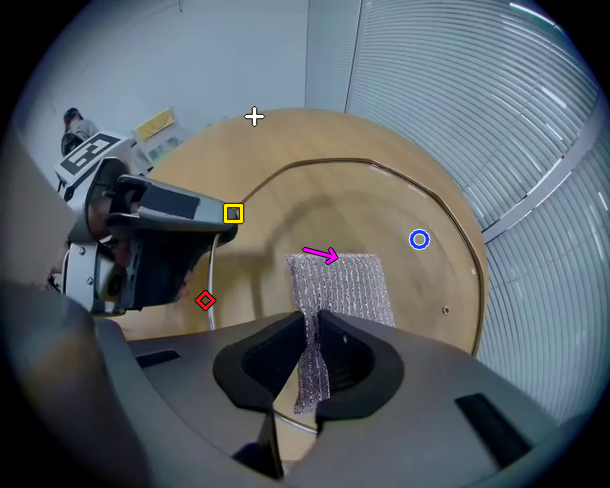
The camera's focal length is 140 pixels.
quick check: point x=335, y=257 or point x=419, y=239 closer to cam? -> point x=335, y=257
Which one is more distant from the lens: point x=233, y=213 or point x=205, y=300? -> point x=205, y=300
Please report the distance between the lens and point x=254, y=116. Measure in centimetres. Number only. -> 43.7
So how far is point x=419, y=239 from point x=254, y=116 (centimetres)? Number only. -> 67.4
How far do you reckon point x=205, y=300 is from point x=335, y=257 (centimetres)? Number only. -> 16.6
